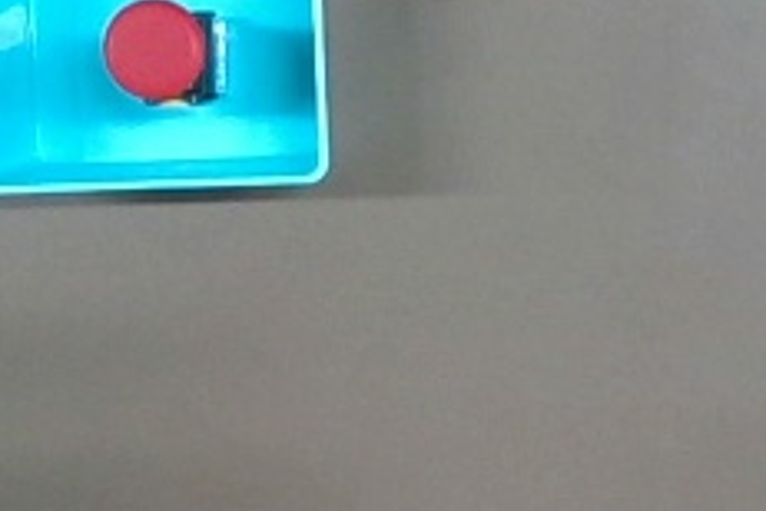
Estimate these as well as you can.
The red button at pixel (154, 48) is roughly 4 cm across.
